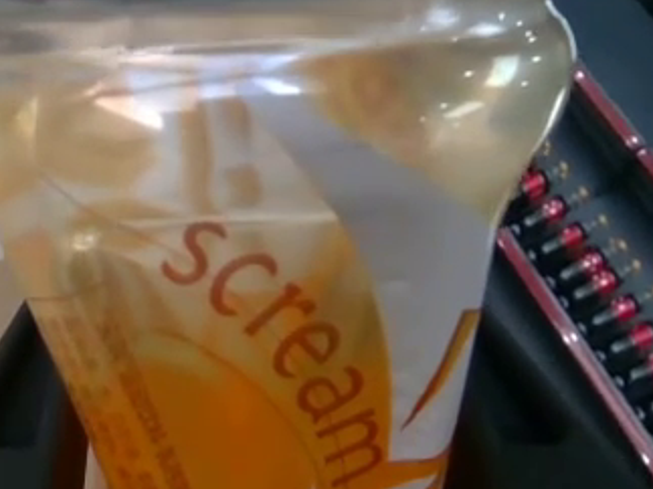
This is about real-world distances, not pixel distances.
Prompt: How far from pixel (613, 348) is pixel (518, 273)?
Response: ~0.31 metres

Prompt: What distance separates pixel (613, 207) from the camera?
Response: 2.19 metres or so.

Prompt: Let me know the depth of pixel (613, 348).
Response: I'd say 1.92 metres.

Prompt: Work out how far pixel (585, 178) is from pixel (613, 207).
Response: Around 0.12 metres.

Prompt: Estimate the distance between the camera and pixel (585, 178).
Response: 2.24 metres or so.

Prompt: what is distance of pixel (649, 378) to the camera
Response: Close to 1.89 metres.

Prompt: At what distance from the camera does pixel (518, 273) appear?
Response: Close to 2.02 metres.

